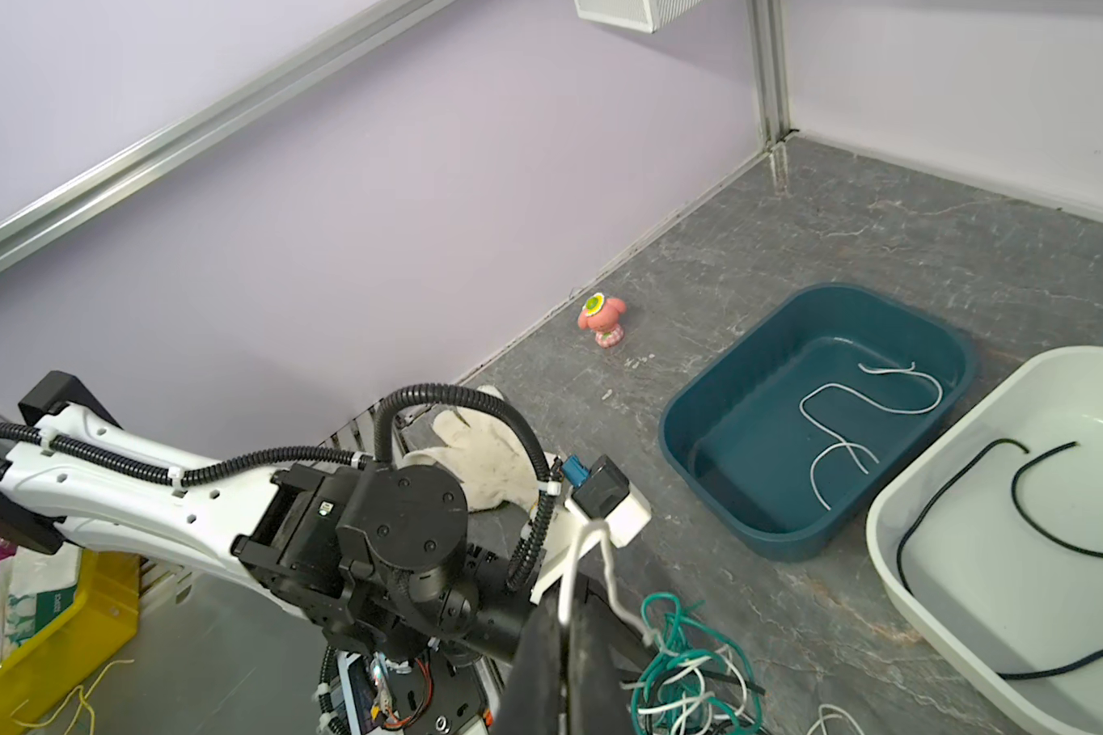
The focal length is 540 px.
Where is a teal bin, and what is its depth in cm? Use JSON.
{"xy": [741, 443], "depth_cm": 52.0}
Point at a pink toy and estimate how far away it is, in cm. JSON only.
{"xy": [602, 312], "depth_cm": 64.5}
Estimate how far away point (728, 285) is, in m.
0.670
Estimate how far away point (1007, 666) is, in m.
0.350
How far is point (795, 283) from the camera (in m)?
0.634
